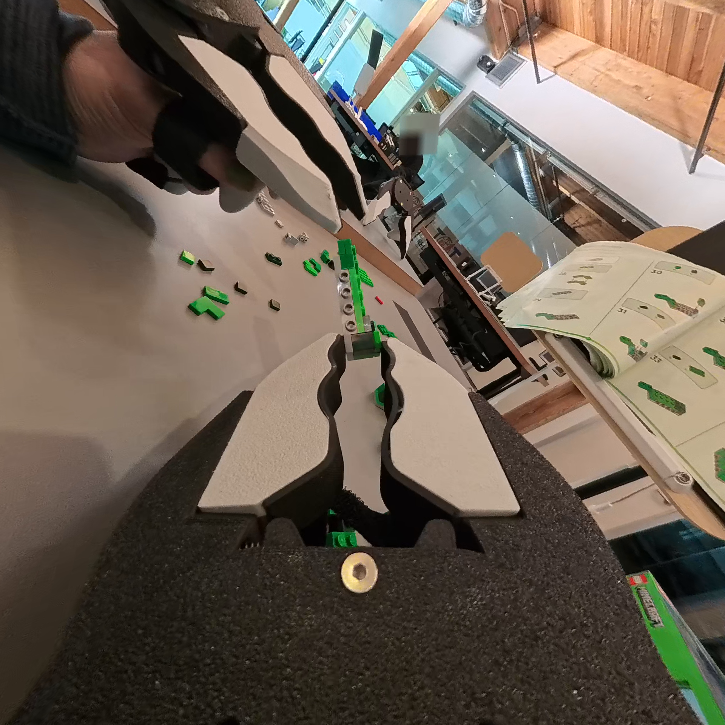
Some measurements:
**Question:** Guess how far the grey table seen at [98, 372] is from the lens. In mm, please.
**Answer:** 124 mm

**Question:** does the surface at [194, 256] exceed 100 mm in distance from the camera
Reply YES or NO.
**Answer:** YES

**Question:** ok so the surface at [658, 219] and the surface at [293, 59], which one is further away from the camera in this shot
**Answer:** the surface at [658, 219]

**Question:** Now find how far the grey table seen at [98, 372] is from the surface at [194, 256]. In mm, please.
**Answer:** 118 mm

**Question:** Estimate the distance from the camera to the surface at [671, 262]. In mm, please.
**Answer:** 371 mm

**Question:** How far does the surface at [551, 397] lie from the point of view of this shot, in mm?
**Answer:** 2209 mm

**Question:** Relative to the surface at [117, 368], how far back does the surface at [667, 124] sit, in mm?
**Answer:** 3007 mm

